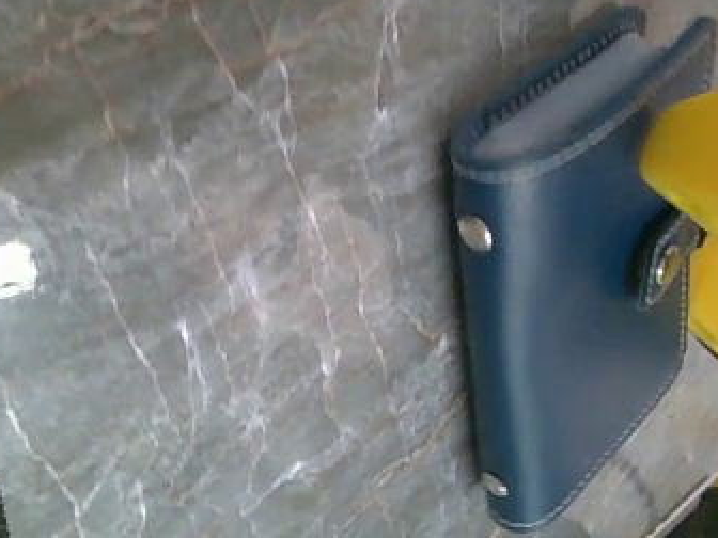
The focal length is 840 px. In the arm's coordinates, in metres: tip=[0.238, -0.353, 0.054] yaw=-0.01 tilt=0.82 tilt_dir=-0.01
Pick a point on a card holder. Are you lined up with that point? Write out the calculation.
Card holder: pixel (573, 255)
Where the gripper would land if lowered vertically: (135, 358)
Offset right in the image ~ 0.089 m
Offset up in the image ~ -0.014 m (measured parallel to the ground, though from here the point appears above the landing spot)
Image right, in the arm's axes = (cos(yaw), sin(yaw)) = (cos(-0.01), sin(-0.01)) = (1.000, -0.010)
Image up, in the arm's axes = (-sin(yaw), cos(yaw)) = (0.010, 1.000)
Move = offset right * image right + offset up * image up = 0.089 * (1.000, -0.010) + (-0.014) * (0.010, 1.000) = (0.089, -0.015) m
Target = tip + move = (0.238, -0.353) + (0.089, -0.015) = (0.327, -0.368) m
Length of the move = sqrt(0.089**2 + (-0.015)**2) = 0.090 m
Lined up (within 0.02 m)? 0.090 >= 0.02, so no
